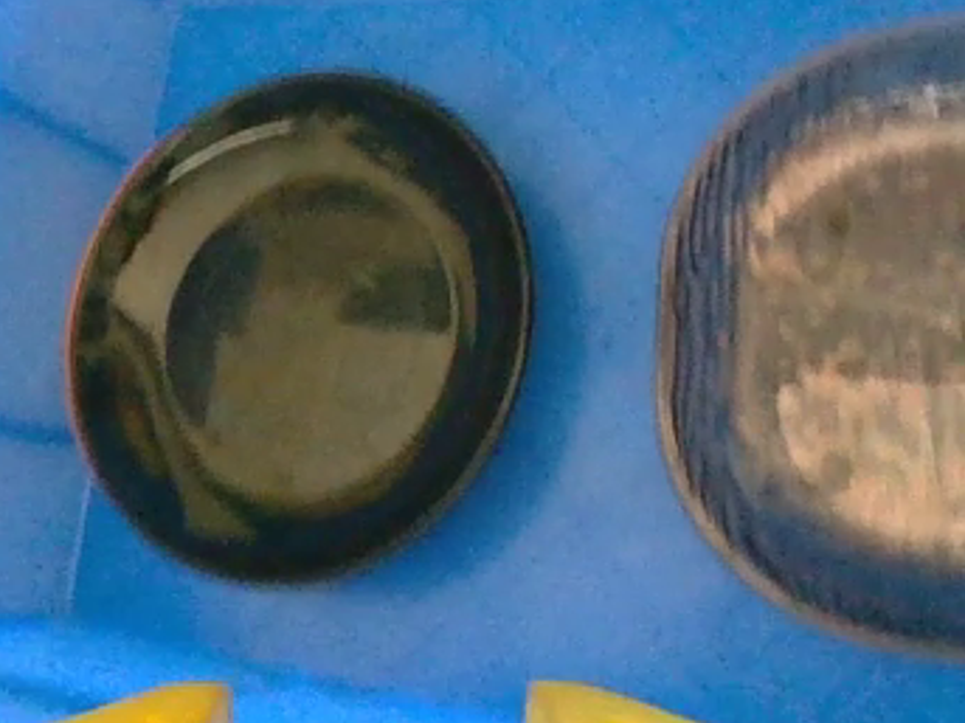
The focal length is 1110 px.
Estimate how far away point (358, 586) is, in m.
0.319
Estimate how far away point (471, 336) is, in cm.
29.7
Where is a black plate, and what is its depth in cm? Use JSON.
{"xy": [302, 308], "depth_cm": 32.6}
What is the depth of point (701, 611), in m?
0.277
